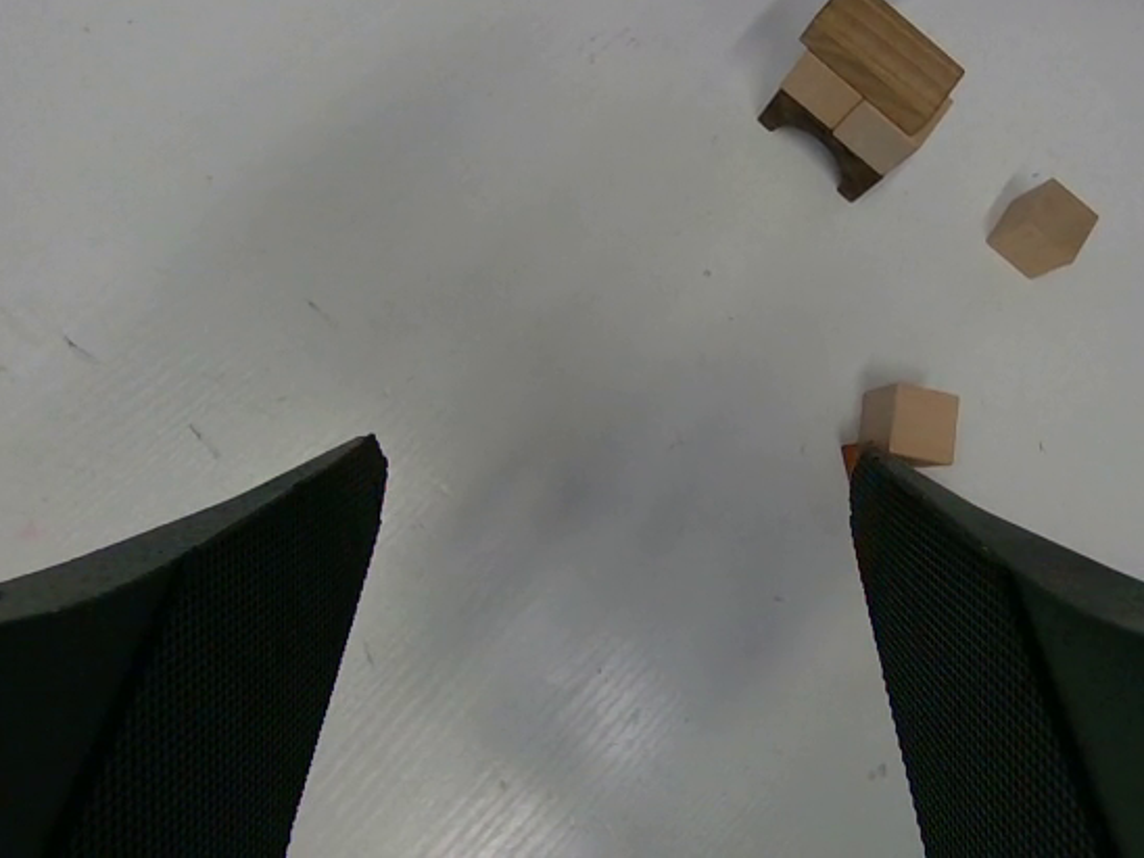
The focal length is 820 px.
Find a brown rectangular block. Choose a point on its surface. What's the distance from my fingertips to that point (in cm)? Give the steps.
Where the fingertips would meet: at (611, 459), depth ≈ 14.9 cm
Brown rectangular block: at (859, 34), depth ≈ 31.2 cm
Forward = object depth − fingertip depth = 31.2 − 14.9 = 16.3 cm
Right of the fingertips ≈ 8.8 cm
Down from the fingertips ≈ -14.3 cm
Total distance = √(forward² + right² + down²) = √(16.3² + 8.8² + (-14.3)²) = 23.4 cm
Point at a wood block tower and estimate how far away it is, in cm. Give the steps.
Location: (871, 84)
Edge pixels: (807, 49), (919, 146)
Span in the image = √((919 − 807)² + (146 − 49)²) = 148 px
True span ≈ 5.9 cm
Depth = focal length × true span / span in the image = 820 × 5.9 / 148 = 32.7 cm
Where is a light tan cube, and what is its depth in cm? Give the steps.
Location: (909, 420)
Edge pixels: (861, 420), (954, 429)
Span in the image = √((954 − 861)² + (429 − 420)²) = 93 px
True span ≈ 3.8 cm
Depth = focal length × true span / span in the image = 820 × 3.8 / 93 = 33.5 cm
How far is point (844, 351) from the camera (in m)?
0.368
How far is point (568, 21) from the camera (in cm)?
36.6
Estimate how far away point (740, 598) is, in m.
0.338
